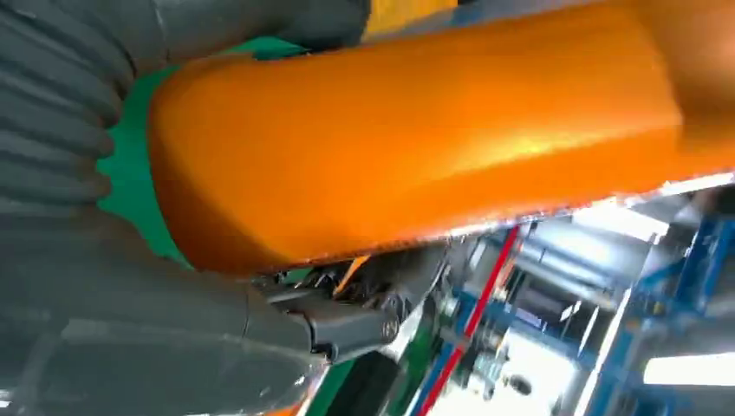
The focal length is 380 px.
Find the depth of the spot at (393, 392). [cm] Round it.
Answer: It's about 84 cm away.
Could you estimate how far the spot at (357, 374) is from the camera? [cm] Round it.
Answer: 83 cm, roughly.
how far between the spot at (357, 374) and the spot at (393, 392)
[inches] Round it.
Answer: They're about 4 in apart.
